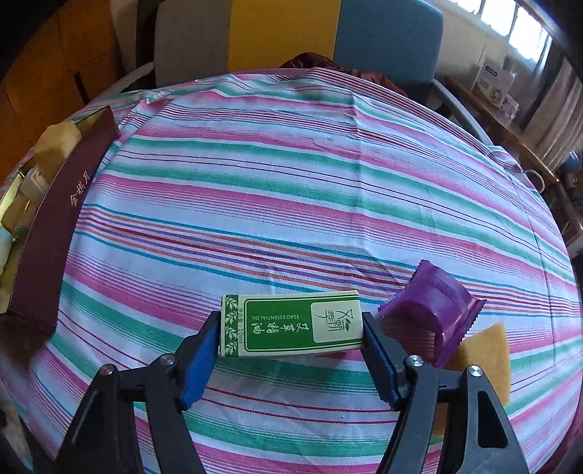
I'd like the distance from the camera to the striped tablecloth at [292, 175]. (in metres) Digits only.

0.183

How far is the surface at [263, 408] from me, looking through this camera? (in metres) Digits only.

0.103

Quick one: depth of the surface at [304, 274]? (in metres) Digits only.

0.143

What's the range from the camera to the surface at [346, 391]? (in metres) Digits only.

0.110

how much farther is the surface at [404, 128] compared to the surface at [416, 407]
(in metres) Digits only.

0.193

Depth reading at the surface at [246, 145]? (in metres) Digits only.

0.198

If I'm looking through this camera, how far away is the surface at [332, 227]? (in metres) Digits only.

0.162

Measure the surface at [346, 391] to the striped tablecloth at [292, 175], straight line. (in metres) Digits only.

0.167

